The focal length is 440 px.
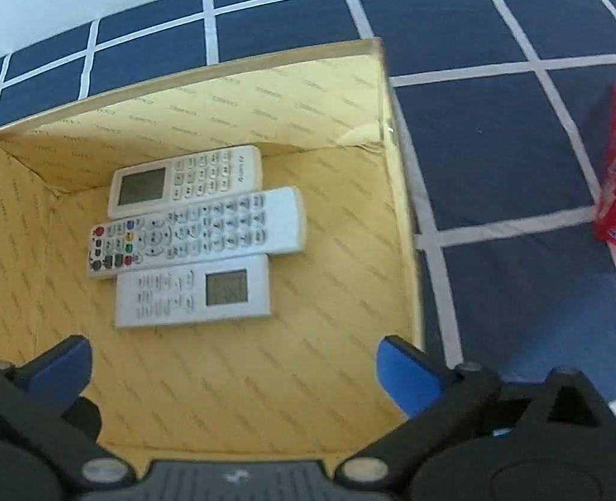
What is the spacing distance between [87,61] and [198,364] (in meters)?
0.376

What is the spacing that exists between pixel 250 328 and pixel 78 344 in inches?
7.96

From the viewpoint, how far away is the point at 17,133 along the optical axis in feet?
0.928

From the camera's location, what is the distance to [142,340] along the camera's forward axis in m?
0.314

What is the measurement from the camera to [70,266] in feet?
1.129

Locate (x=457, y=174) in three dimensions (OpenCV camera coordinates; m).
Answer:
(0.118, -0.057, 0.328)

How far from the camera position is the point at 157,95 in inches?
10.83

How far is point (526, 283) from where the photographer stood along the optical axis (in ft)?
0.966

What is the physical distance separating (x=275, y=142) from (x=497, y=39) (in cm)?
24.1

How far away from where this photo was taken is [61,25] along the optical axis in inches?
18.18

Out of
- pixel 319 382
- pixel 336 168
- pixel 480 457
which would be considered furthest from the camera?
pixel 336 168

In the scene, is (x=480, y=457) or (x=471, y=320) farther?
(x=471, y=320)

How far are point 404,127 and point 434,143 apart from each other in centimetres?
2.7

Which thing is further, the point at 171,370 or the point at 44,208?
the point at 44,208

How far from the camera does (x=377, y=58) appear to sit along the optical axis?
24.9cm

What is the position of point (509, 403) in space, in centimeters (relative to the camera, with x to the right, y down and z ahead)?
(4.3, 3.1, 8.2)

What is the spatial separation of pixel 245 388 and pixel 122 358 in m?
0.101

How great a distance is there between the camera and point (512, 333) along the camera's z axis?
286 mm

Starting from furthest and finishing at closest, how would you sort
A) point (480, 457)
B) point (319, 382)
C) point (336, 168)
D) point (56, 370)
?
point (336, 168) > point (319, 382) > point (56, 370) > point (480, 457)

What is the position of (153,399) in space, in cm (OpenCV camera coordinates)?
(-10.9, 11.0, 29.9)

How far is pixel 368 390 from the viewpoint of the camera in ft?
0.928

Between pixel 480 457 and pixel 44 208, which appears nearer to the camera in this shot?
pixel 480 457

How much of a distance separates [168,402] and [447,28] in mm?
407
